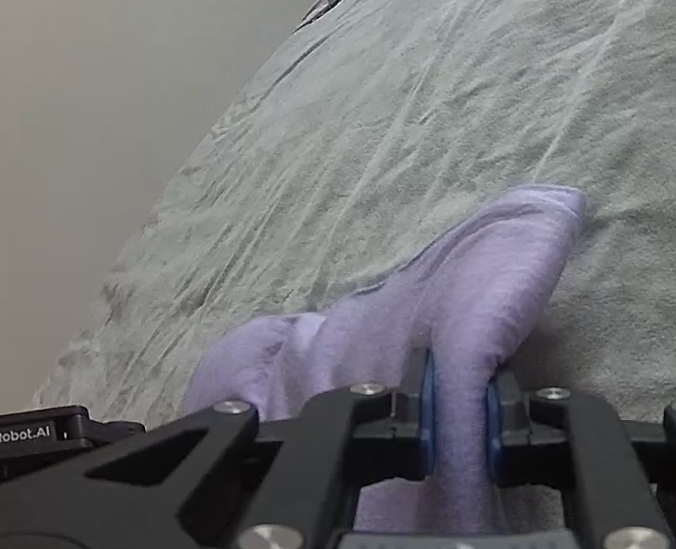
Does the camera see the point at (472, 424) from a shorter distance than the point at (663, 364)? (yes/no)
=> Yes.
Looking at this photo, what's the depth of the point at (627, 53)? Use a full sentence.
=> The point at (627, 53) lies at roughly 23.8 cm from the camera.
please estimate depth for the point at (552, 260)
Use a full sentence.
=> Relative to the camera, the point at (552, 260) sits at a depth of 14.7 cm.
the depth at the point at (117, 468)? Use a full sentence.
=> The camera's distance to the point at (117, 468) comes out to 7.8 cm.
